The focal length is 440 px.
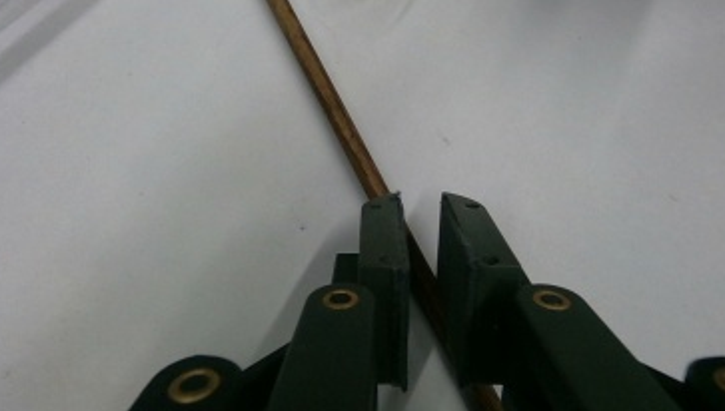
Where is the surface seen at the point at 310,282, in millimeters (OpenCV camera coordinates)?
(-13, 19, 111)

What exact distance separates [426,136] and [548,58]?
0.05m

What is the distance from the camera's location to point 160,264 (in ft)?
0.37

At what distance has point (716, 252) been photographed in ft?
0.38

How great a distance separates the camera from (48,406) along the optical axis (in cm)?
9.9

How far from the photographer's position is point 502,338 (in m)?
0.07

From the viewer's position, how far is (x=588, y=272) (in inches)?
4.43

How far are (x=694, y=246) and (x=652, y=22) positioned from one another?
0.274ft

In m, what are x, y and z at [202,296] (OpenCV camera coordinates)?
(-0.039, 0.022, 0.109)

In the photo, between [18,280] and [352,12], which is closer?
[18,280]

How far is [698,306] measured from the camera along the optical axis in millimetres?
109

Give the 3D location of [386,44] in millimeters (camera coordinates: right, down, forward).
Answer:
(8, -53, 142)

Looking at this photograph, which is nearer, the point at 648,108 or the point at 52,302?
the point at 52,302

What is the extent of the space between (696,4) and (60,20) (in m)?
0.22

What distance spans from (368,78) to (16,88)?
0.343 feet

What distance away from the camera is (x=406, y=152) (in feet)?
0.41

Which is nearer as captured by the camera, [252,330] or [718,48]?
[252,330]

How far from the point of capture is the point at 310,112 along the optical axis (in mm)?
131

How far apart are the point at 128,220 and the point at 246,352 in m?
0.05

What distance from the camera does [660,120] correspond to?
132 mm
